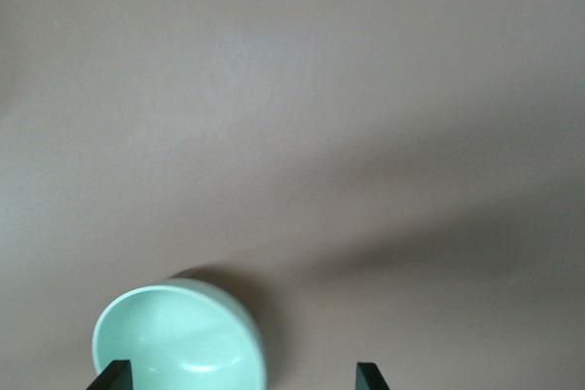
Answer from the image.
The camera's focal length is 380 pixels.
**Question:** how far is the pale green bowl @ (190, 341) off the gripper centerline, left or right in mm?
**Answer:** Left: 56 mm.

**Question:** what's the forward distance to the pale green bowl @ (190, 341) from the fingertips along the gripper's pointing direction
Report lengths in mm.
**Answer:** ~145 mm.

